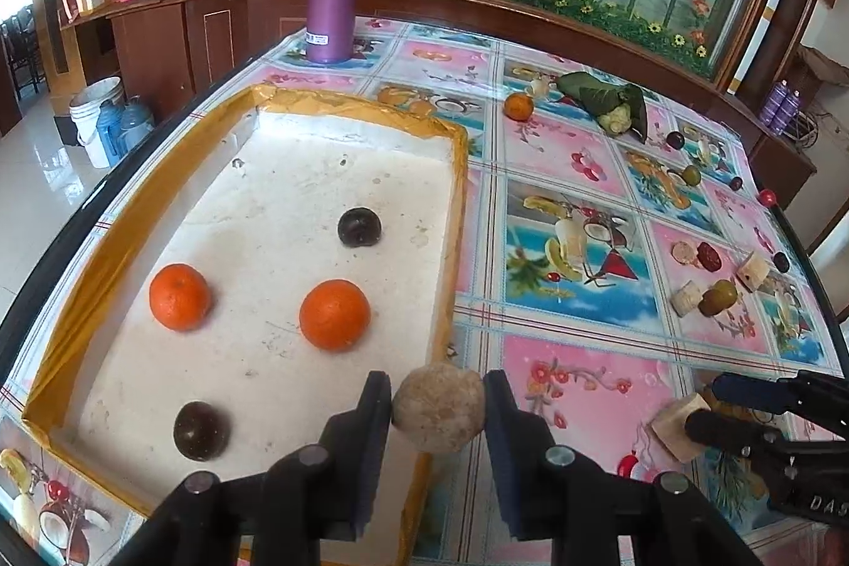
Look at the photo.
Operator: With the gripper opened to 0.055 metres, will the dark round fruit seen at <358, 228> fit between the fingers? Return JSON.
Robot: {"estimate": true}
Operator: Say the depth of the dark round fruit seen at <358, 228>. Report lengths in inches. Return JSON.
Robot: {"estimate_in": 8.8}
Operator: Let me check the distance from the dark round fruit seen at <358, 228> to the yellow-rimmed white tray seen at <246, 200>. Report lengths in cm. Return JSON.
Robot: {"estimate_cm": 9.1}
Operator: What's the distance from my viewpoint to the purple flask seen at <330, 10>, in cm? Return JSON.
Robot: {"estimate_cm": 36.3}
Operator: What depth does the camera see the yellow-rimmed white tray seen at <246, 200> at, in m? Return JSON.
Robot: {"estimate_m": 0.242}
